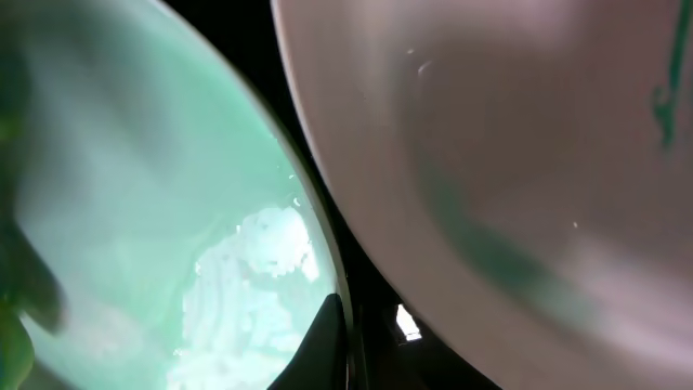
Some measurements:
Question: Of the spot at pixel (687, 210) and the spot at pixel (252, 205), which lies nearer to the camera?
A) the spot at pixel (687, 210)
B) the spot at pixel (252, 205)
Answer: A)

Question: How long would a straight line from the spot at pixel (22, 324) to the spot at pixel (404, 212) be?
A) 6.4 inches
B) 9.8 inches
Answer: A)

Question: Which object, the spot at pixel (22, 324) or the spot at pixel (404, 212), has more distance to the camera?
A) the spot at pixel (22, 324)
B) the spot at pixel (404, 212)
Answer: A)

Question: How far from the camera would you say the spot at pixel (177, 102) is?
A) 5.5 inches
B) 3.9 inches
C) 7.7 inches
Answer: B)

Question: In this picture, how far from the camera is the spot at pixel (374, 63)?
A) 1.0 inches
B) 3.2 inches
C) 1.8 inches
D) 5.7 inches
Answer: B)

